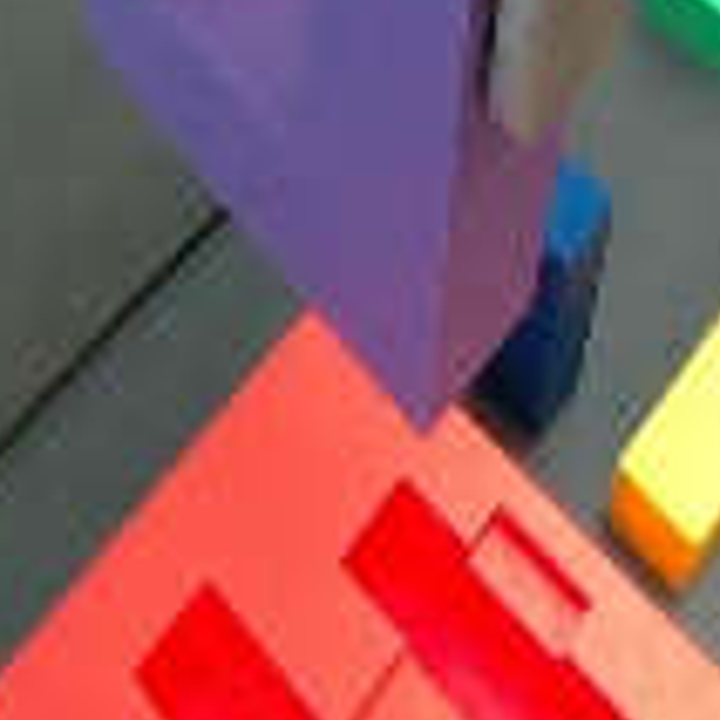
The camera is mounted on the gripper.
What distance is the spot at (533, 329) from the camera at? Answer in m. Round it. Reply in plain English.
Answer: I'd say 0.41 meters.
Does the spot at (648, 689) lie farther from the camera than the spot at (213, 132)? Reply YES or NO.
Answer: YES
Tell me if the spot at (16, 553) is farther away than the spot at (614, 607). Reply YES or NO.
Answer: YES
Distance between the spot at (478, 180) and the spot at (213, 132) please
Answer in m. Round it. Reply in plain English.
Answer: About 0.07 meters, straight-line.
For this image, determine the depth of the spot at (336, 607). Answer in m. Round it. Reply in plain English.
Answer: Around 0.37 meters.
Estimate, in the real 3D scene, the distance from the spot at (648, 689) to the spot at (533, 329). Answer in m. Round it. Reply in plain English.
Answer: Around 0.11 meters, point to point.
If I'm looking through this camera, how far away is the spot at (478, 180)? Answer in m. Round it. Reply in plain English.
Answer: Estimated at 0.16 meters.
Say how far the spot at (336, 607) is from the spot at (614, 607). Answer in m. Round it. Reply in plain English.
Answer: It's about 0.09 meters.
